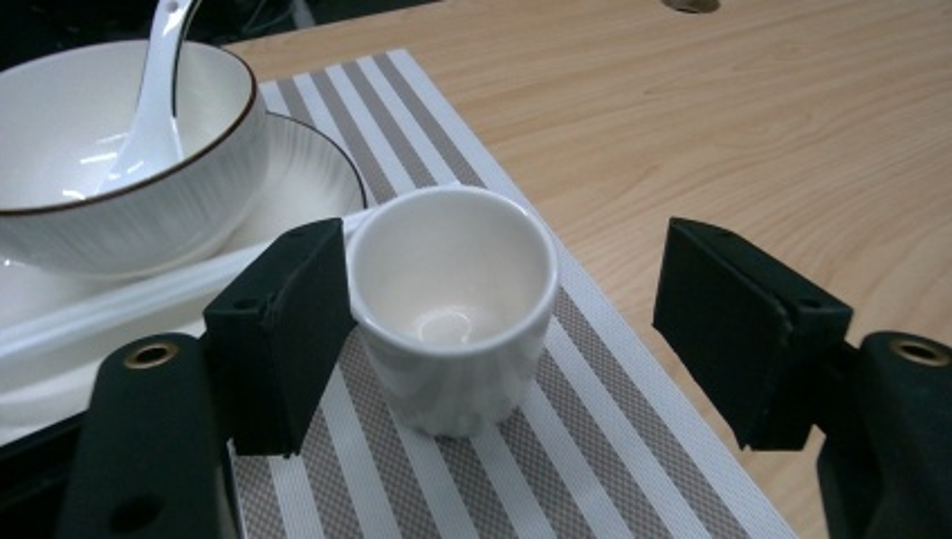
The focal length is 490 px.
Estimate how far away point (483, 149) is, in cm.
28.3
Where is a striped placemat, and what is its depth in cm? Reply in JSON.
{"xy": [627, 439], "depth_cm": 17.8}
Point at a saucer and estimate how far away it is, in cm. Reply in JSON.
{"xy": [308, 169], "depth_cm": 24.6}
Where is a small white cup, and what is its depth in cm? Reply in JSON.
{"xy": [454, 304], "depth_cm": 20.0}
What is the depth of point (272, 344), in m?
0.073
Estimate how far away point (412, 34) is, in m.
0.369
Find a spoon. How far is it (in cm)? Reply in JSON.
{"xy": [151, 102], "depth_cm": 21.0}
